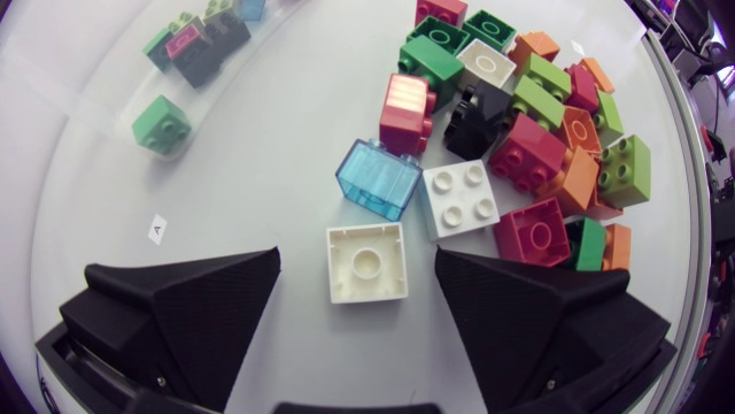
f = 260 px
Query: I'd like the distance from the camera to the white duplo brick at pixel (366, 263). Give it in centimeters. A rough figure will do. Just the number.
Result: 10
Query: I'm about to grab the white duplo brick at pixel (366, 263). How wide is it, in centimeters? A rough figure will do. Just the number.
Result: 3
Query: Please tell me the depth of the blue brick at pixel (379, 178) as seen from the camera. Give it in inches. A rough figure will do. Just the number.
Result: 4
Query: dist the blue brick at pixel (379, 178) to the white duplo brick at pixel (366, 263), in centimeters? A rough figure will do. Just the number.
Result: 4
